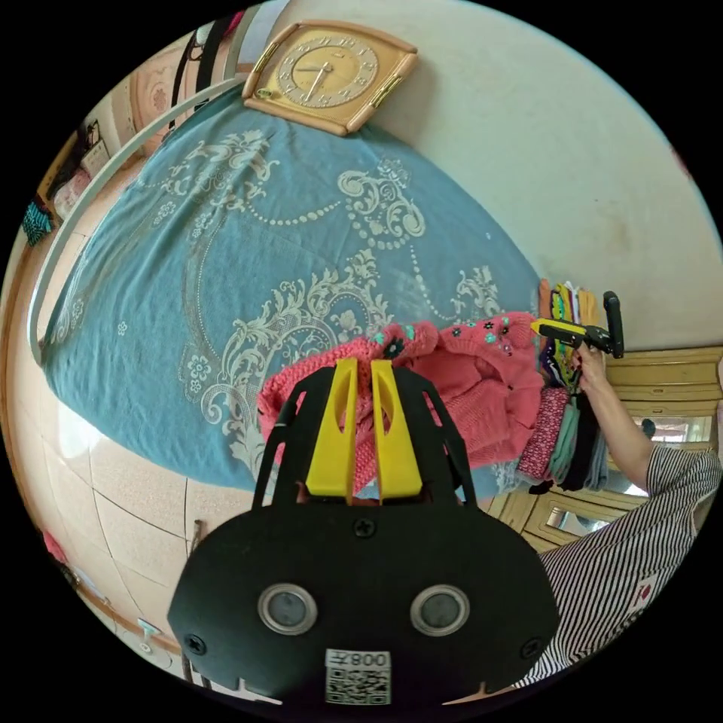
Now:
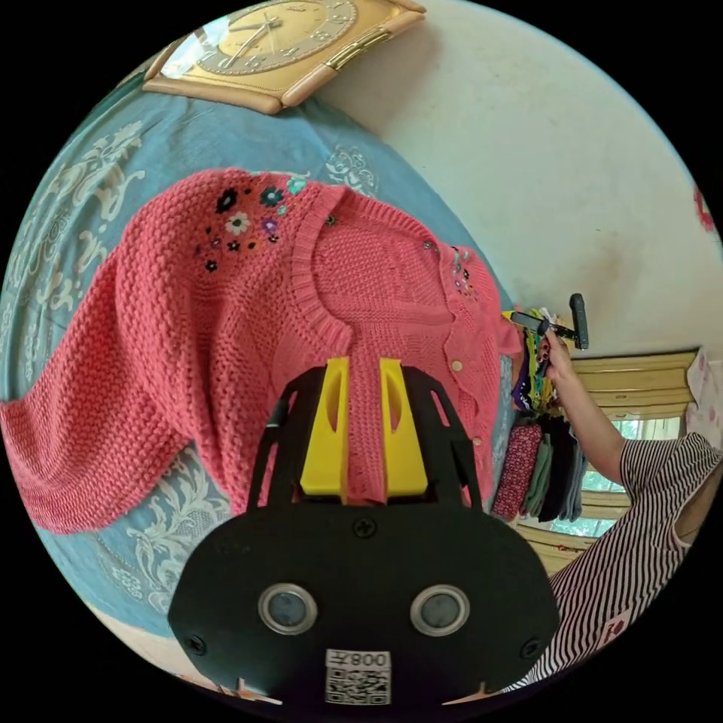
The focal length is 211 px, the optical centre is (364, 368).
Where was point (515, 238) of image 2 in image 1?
[529, 217]
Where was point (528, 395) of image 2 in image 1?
[554, 358]
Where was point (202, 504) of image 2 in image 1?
[295, 308]
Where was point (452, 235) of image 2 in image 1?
[471, 213]
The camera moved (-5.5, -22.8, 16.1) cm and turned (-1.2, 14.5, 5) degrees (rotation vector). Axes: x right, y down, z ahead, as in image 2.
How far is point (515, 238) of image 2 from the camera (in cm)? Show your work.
In image 1: (529, 217)
Lens distortion: too large to triangulate
Estimated depth ≈ 50.5 cm
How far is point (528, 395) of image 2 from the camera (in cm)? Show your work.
In image 1: (554, 358)
Lens distortion: too large to triangulate
Estimated depth ≈ 69.0 cm
